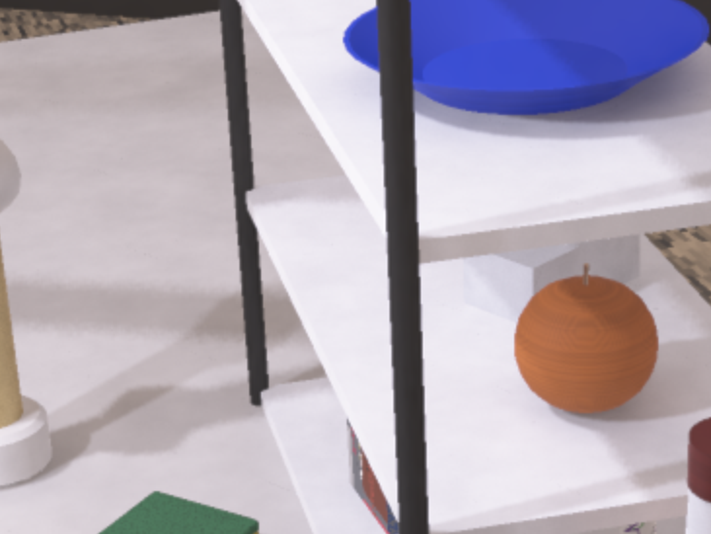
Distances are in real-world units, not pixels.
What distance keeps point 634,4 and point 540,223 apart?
24.1 cm

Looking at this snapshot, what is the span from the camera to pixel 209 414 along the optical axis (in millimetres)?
1311

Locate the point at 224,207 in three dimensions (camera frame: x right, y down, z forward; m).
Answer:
(-0.105, -0.048, 1.634)

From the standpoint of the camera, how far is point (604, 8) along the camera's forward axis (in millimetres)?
1042

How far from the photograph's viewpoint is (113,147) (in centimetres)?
177.4

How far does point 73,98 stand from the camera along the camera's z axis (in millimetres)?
1899

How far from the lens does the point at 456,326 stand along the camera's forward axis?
1.068 m

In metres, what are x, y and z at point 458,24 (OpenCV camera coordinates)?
(0.053, -0.124, 1.047)

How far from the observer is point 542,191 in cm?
86.3

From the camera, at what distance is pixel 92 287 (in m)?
1.503

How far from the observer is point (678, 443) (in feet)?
3.096

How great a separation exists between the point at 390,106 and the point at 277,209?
0.442 m

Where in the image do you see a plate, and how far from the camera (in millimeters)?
(536, 43), 1033 millimeters
